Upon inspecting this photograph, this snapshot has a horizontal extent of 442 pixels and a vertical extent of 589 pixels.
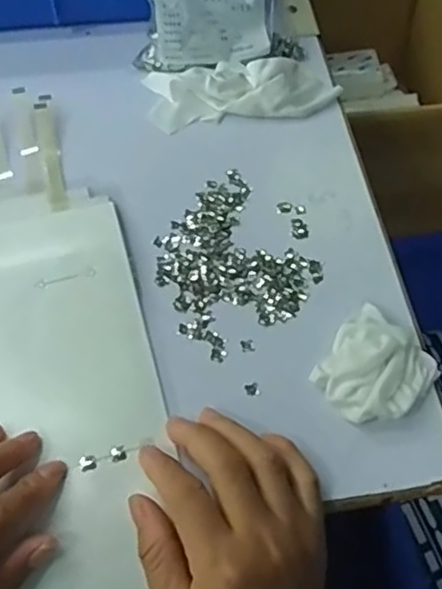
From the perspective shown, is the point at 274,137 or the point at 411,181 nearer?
the point at 274,137

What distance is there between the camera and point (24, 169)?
46.9 centimetres

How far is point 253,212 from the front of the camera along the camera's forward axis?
46.3 cm

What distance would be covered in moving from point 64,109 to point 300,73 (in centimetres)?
20.3

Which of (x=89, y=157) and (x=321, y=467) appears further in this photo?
(x=89, y=157)

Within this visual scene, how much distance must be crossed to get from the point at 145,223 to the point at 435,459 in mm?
246

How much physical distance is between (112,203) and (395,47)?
64.9 cm

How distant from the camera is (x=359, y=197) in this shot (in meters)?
0.466

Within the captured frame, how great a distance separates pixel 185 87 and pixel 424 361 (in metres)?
0.292

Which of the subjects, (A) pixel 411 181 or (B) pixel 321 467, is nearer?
(B) pixel 321 467

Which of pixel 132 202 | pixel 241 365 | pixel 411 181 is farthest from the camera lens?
pixel 411 181

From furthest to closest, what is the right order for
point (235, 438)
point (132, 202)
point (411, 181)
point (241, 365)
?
point (411, 181) > point (132, 202) > point (241, 365) > point (235, 438)

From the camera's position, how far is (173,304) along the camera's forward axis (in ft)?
1.375

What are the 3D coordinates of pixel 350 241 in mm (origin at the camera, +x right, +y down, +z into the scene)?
(93, -38, 447)

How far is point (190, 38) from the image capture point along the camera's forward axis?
20.18 inches

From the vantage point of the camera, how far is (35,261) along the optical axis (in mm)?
431

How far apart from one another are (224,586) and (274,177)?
288mm

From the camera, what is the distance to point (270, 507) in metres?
0.331

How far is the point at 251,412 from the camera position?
387 millimetres

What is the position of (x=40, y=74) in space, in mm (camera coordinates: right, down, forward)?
(-151, -184, 521)

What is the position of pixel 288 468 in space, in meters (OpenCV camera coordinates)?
(0.037, 0.092, 0.346)

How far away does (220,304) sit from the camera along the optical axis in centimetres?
42.2

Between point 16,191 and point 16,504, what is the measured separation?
0.226 m
